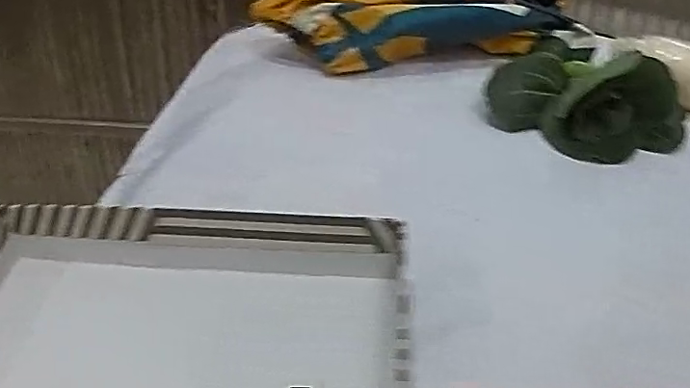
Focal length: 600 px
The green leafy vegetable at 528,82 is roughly 1.9 inches across.
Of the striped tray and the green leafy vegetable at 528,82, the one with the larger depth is the green leafy vegetable.
